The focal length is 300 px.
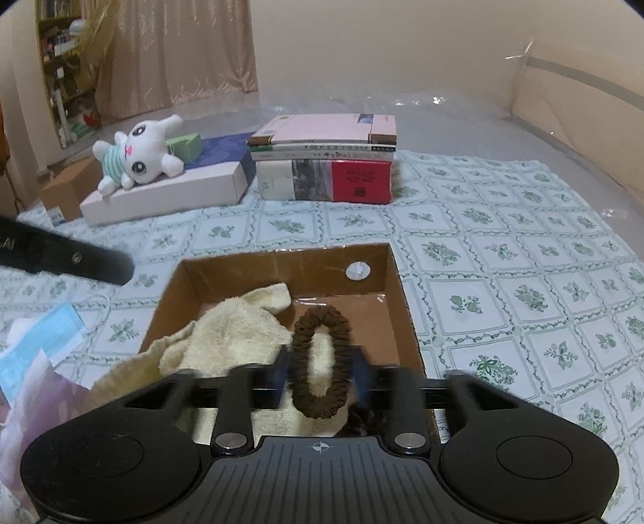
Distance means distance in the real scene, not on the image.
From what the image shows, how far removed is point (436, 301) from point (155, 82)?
2236mm

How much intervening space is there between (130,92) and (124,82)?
96 millimetres

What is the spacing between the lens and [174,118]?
472 mm

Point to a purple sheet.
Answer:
[35,405]

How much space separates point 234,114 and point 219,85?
0.948 meters

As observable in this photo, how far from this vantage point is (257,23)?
0.941 m

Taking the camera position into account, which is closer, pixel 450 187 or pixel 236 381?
pixel 236 381

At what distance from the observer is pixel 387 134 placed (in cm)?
43.3

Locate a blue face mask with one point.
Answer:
[43, 344]

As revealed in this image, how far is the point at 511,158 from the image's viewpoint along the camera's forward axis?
662 mm

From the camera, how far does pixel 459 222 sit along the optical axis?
0.423 metres

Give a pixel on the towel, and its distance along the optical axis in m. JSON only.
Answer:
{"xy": [231, 332], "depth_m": 0.201}

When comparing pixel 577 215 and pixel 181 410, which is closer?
pixel 181 410

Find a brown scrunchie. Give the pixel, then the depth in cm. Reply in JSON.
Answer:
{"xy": [321, 312], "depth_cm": 13.9}

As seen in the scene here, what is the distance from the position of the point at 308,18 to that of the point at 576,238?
1.196 meters

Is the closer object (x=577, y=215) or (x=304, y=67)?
(x=577, y=215)

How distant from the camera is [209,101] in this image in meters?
1.640

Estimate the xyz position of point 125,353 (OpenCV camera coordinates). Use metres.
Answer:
(-0.217, 0.097, 0.275)

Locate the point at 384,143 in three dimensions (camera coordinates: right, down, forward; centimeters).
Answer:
(9.1, -17.5, 42.1)

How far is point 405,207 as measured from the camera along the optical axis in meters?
0.457

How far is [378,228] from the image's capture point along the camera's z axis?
0.415 metres
